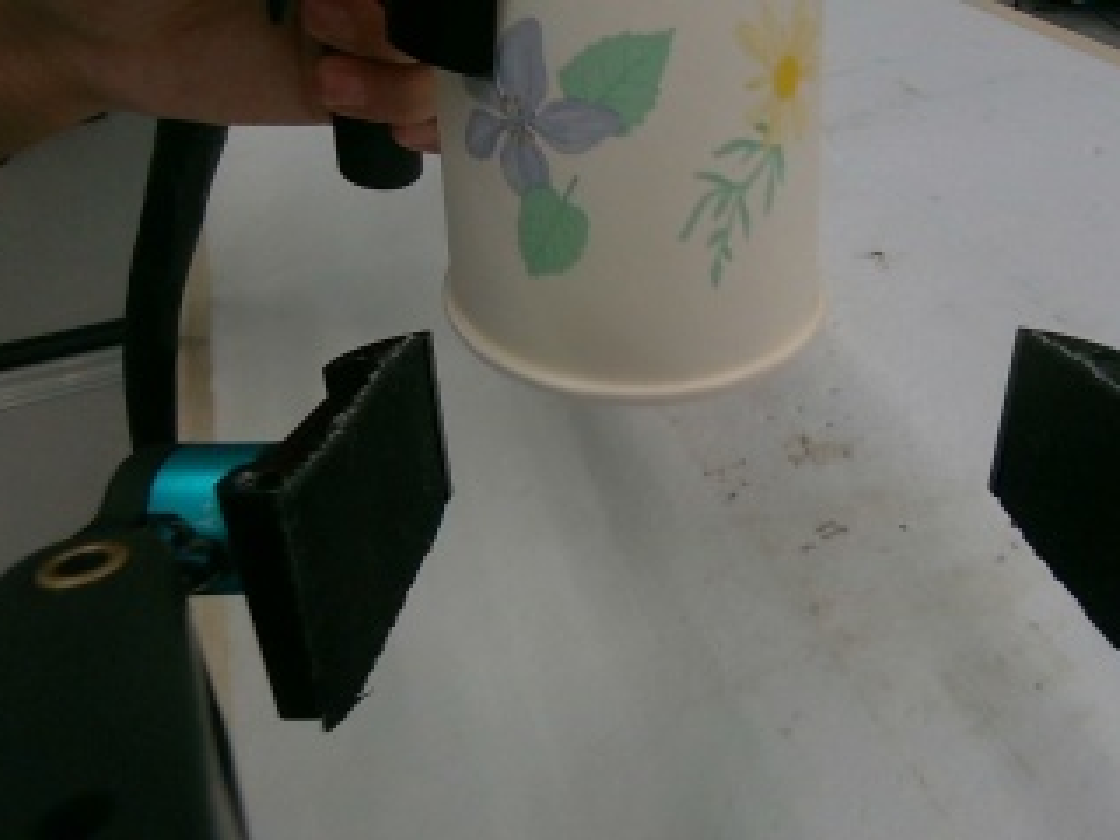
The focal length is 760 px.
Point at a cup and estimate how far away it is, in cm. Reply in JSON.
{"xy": [631, 145], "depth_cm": 10.0}
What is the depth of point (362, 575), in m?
0.085
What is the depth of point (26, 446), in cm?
114.3
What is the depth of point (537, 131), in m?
0.101
